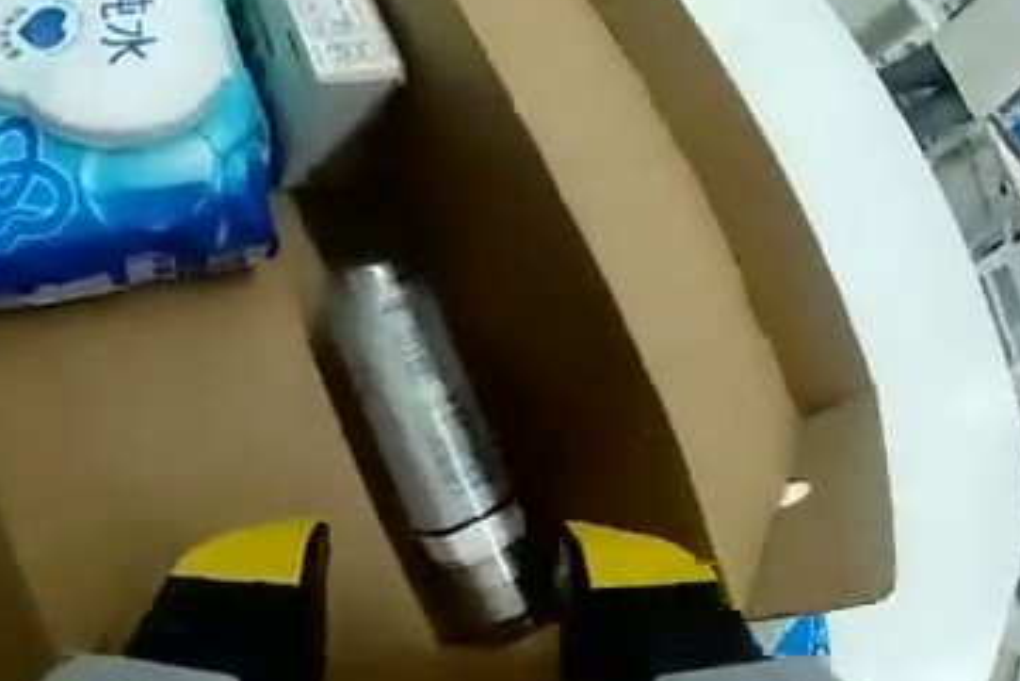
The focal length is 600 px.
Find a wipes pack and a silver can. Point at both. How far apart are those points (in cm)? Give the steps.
Wipes pack: pixel (105, 134), depth: about 12.4 cm
Silver can: pixel (388, 332), depth: about 16.5 cm
Gap in the image plane: about 8.2 cm
Depth gap = 16.5 - 12.4 = 4.1 cm
Total distance = sqrt(gap in the image plane^2 + depth gap^2) = sqrt(8.2^2 + 4.1^2) = 9.2 cm
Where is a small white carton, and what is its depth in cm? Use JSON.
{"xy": [326, 57], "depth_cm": 15.1}
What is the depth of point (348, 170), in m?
0.20
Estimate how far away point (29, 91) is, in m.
0.12
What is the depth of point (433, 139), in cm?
16.2
